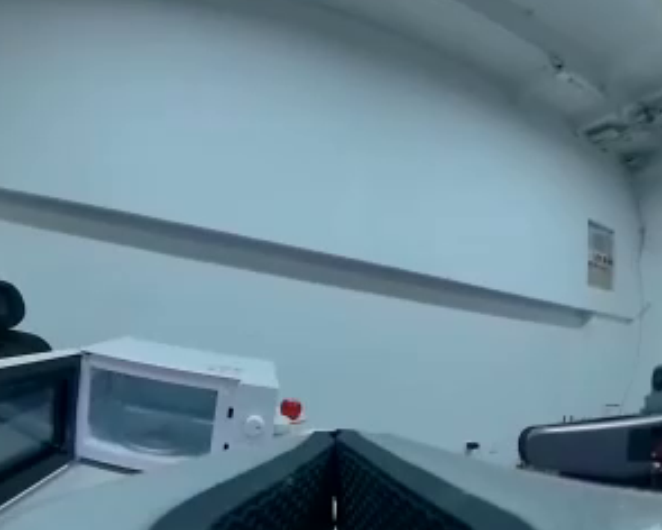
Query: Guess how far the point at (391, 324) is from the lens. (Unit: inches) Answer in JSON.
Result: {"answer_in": 78.8}
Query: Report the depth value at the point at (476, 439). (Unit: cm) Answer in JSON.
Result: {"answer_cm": 208.2}
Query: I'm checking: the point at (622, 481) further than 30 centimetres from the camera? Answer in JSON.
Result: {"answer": false}
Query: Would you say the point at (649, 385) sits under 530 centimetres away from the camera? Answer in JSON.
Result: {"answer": true}
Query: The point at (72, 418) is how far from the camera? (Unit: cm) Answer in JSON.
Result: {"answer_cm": 57.4}
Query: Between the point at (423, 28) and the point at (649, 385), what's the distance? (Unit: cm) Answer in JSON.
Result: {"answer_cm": 359.5}
